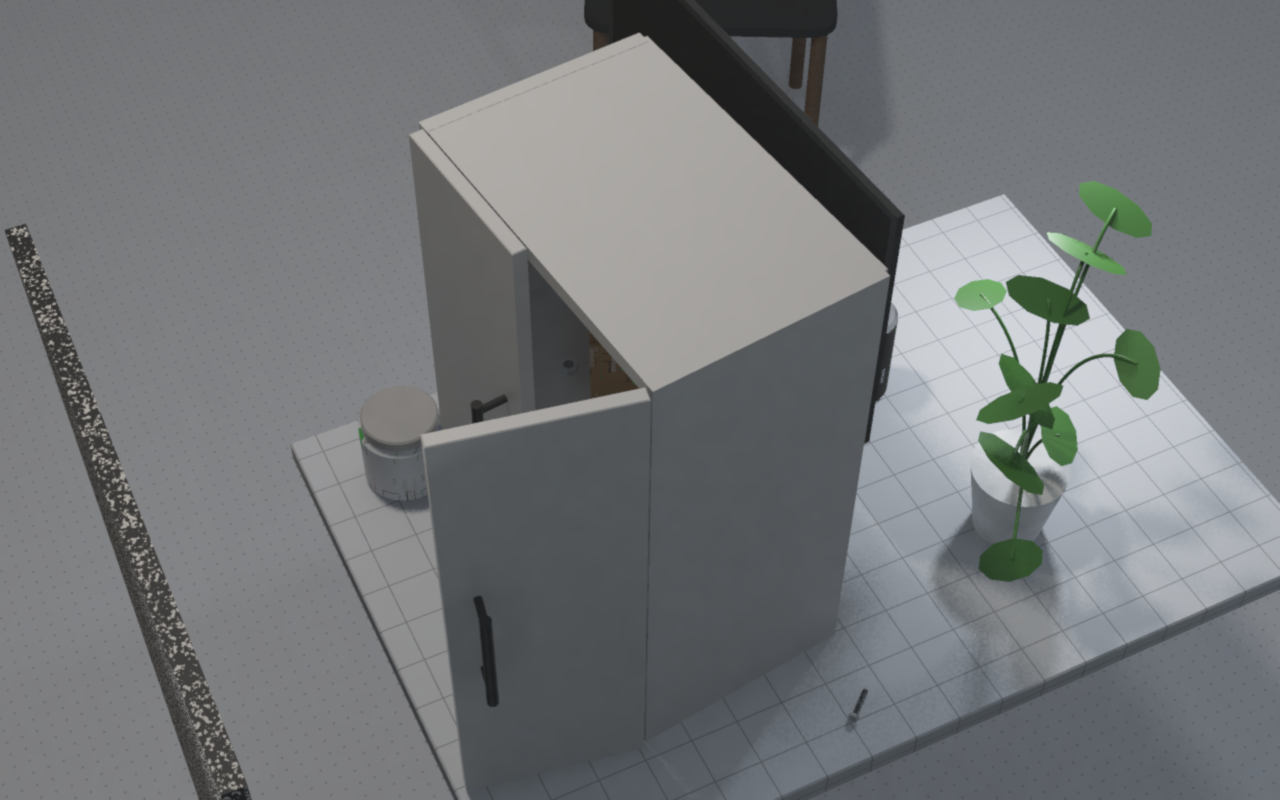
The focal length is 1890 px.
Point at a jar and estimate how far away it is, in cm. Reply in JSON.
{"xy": [397, 440], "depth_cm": 195.9}
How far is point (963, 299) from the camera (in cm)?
187.4
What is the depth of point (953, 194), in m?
3.64
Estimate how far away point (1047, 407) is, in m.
1.80
